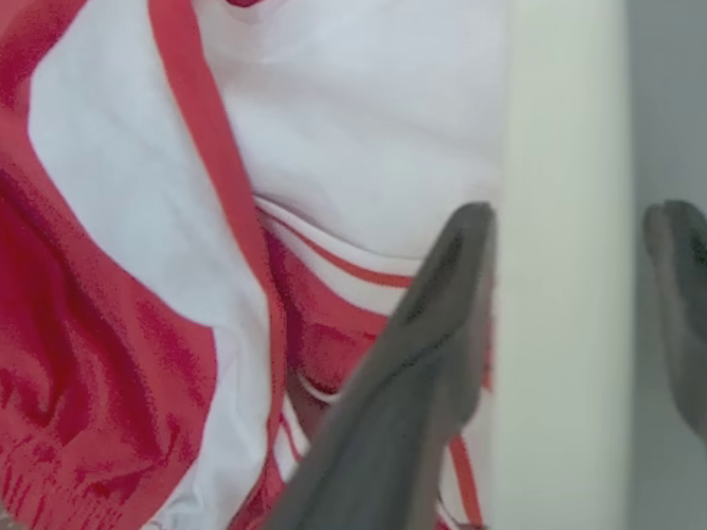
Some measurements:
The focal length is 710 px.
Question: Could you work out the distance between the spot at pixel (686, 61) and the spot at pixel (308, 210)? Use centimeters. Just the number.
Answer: 11.8

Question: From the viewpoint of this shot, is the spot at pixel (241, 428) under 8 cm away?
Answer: no

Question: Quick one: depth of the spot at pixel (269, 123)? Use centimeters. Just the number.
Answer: 18.7

